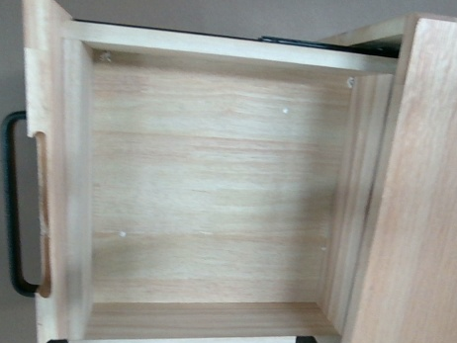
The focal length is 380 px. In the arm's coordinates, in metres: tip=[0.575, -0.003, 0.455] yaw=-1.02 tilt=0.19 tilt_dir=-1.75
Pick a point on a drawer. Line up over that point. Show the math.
Drawer: at (246, 195)
Where the gripper would land: (160, 186)
Offset right in the picture ≈ 0.091 m
Offset up in the picture ≈ -0.014 m
Picture right, in the arm's axes = (cos(yaw), sin(yaw)) = (cos(-1.02), sin(-1.02)) = (0.523, -0.852)
Picture up, in the arm's axes = (-sin(yaw), cos(yaw)) = (0.852, 0.523)
Move = offset right * picture right + offset up * picture up = 0.091 * (0.523, -0.852) + (-0.014) * (0.852, 0.523) = (0.036, -0.085) m
Goal = tip + move = (0.575, -0.003) + (0.036, -0.085) = (0.611, -0.088) m
Length of the move = sqrt(0.036^2 + (-0.085)^2) = 0.092 m
Lined up already (within 0.02 m)? 0.092 >= 0.02, so no
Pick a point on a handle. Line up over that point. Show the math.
Handle: at (26, 289)
Where the gripper would land: (160, 186)
Offset right in the picture ≈ -0.126 m
Offset up in the picture ≈ -0.075 m
Picture right, in the arm's axes = (cos(yaw), sin(yaw)) = (cos(-1.02), sin(-1.02)) = (0.523, -0.852)
Picture up, in the arm's axes = (-sin(yaw), cos(yaw)) = (0.852, 0.523)
Move = offset right * picture right + offset up * picture up = -0.126 * (0.523, -0.852) + (-0.075) * (0.852, 0.523) = (-0.130, 0.068) m
Goal = tip + move = (0.575, -0.003) + (-0.130, 0.068) = (0.445, 0.065) m
Length of the move = sqrt((-0.130)^2 + 0.068^2) = 0.147 m
Lined up already (within 0.02 m)? 0.147 >= 0.02, so no
